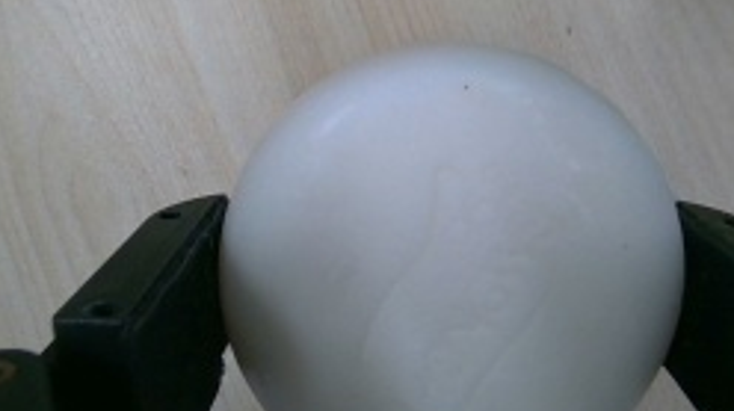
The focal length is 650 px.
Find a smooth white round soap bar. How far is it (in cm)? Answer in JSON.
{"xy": [454, 249], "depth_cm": 7.7}
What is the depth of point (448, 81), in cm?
7.8
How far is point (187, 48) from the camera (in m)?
0.149
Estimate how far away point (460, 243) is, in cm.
7.7
